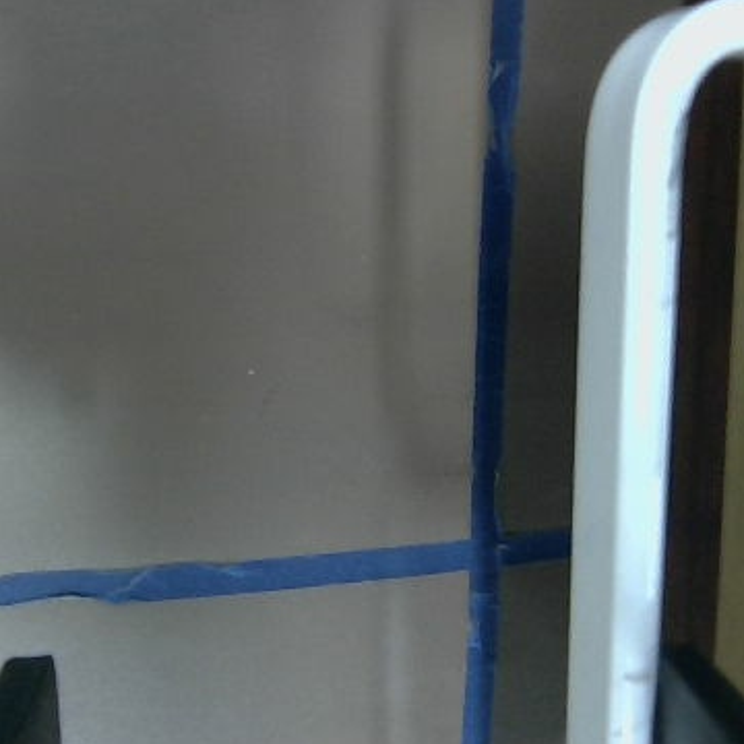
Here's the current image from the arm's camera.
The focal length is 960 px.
You point straight at the white handle at pixel (627, 449) after moving 4.5 centimetres to the right and 3.9 centimetres up.
Along the camera's viewing axis, the white handle at pixel (627, 449) is 15.4 centimetres out.
